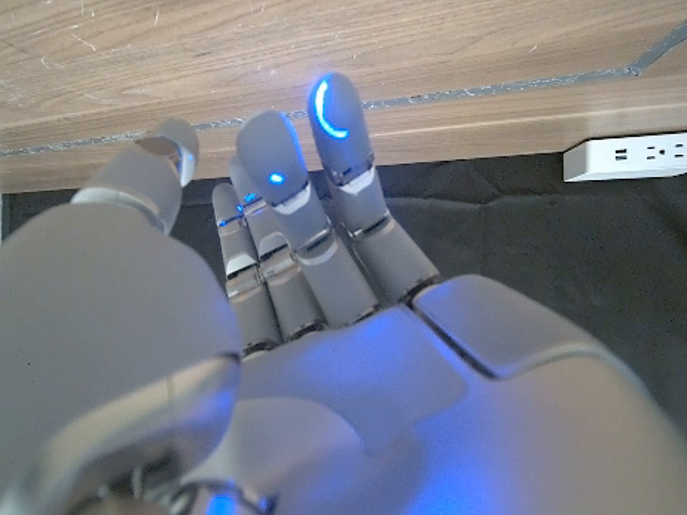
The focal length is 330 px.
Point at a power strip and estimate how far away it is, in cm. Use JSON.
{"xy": [635, 152], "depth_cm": 45.9}
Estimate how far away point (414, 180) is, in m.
0.597
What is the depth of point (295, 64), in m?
0.283
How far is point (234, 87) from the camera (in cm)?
32.2
